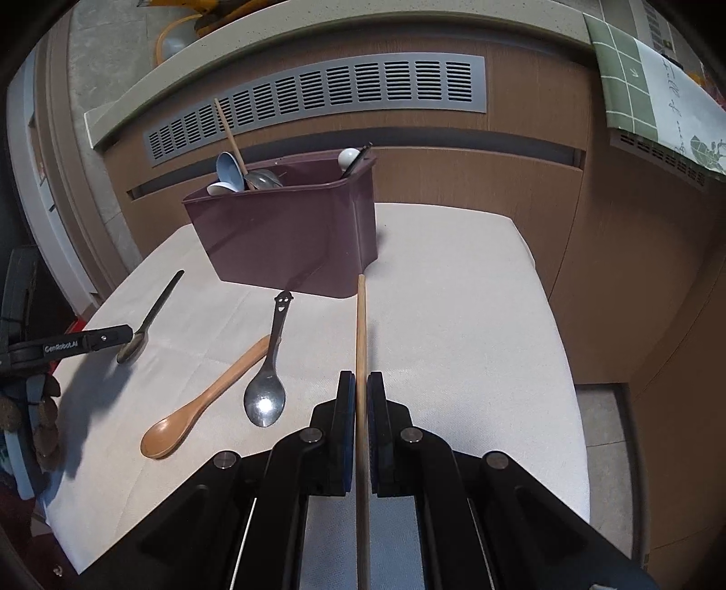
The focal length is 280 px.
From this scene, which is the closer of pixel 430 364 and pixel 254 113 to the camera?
pixel 430 364

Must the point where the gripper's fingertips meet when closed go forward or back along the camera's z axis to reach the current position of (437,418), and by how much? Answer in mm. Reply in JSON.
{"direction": "forward", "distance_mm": 27}

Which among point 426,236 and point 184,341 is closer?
point 184,341

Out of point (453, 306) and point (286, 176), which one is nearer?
point (453, 306)

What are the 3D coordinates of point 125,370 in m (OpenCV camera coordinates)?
(-0.239, 0.063, 0.203)

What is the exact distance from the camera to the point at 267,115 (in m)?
0.313

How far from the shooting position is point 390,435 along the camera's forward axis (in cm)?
7.9

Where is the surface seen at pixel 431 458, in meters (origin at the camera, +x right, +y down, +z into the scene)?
(0.019, 0.041, 0.067)

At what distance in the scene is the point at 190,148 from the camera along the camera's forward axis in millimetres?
360

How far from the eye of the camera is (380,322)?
0.220 m

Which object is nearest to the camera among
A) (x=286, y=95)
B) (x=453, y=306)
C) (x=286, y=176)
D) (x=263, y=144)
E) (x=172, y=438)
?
(x=172, y=438)

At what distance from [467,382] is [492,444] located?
0.153ft

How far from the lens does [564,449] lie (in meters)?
0.122

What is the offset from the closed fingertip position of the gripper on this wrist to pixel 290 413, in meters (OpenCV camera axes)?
(-0.047, 0.032, 0.039)

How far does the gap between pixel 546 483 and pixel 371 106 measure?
40.8 centimetres

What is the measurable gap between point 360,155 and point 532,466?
252mm

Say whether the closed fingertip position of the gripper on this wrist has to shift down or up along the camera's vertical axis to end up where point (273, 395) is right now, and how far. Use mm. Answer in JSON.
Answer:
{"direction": "down", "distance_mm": 23}

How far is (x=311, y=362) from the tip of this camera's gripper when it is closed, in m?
0.078

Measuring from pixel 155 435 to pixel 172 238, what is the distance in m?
0.419

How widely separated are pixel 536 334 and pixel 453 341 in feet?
0.234

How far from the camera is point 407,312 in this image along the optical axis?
224 mm

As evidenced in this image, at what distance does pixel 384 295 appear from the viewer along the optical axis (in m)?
0.243

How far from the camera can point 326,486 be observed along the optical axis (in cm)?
6.8

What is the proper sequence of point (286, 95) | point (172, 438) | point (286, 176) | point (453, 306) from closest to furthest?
1. point (172, 438)
2. point (453, 306)
3. point (286, 176)
4. point (286, 95)

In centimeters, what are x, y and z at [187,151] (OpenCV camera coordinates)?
(-30.8, -27.6, 36.5)

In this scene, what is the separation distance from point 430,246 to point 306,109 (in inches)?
9.83

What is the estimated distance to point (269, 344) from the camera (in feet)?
0.691
